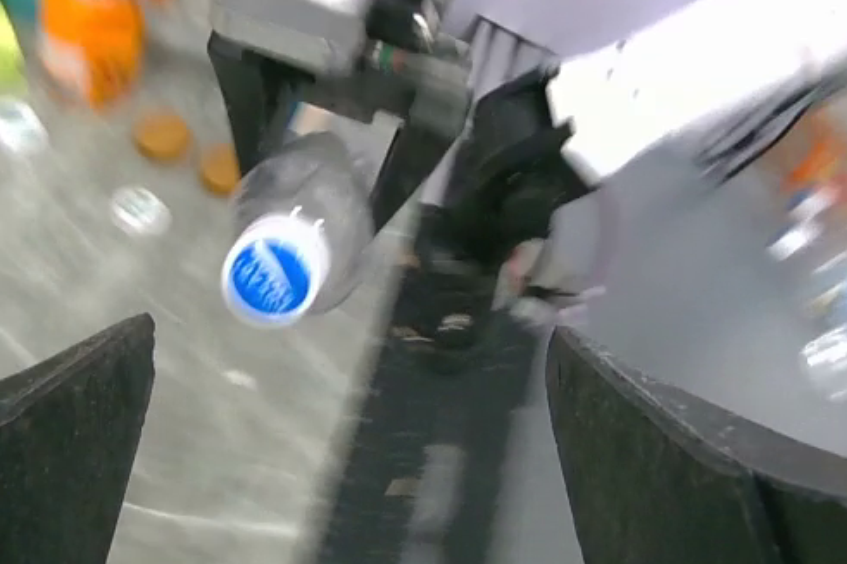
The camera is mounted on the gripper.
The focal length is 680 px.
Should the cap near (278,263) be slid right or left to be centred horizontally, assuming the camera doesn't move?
Right
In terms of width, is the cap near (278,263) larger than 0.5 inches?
Yes
